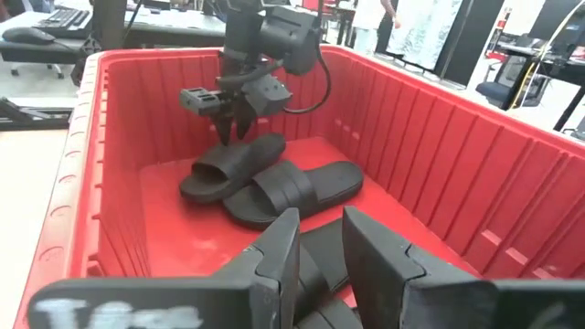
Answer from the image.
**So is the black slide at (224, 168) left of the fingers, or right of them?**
left

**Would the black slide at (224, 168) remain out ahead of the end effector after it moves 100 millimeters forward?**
yes

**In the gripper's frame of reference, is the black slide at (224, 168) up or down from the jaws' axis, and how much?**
down 106 millimeters

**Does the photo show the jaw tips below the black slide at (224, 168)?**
yes

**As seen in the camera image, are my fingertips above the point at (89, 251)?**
yes

